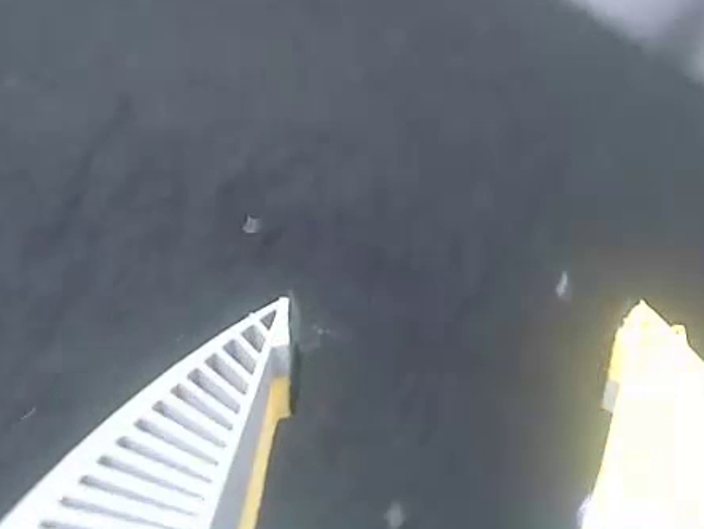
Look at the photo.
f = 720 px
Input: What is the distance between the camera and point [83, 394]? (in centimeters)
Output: 26.1 centimeters.
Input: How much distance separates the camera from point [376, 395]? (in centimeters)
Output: 28.1 centimeters.
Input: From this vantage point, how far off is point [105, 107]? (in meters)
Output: 0.329 meters.
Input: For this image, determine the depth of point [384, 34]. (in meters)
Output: 0.389 meters.
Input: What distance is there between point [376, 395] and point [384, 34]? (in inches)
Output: 8.1 inches.
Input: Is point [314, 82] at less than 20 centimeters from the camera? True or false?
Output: False.
